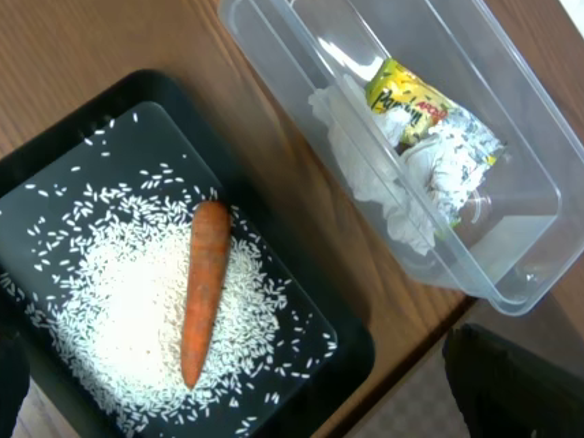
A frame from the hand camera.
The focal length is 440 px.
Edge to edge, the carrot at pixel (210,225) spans 0.9 inches.
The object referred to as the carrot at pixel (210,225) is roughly 5.0 inches long.
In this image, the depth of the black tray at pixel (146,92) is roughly 12.9 inches.
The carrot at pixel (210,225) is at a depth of 12.2 inches.
